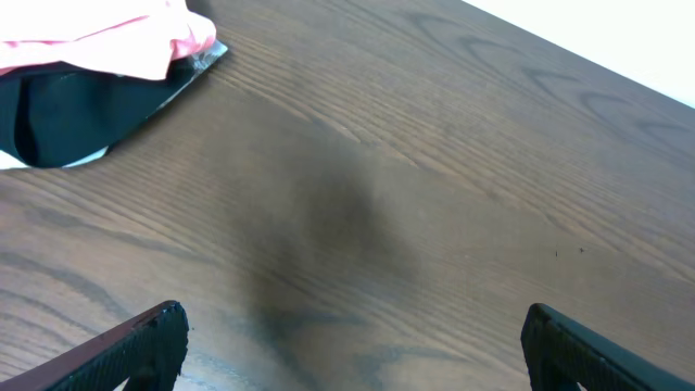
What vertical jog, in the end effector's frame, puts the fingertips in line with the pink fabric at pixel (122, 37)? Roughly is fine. The tool-frame vertical offset from the gripper line to the pink fabric at pixel (122, 37) comes out to 0.06 m up.
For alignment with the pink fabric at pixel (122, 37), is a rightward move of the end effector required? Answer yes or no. No.
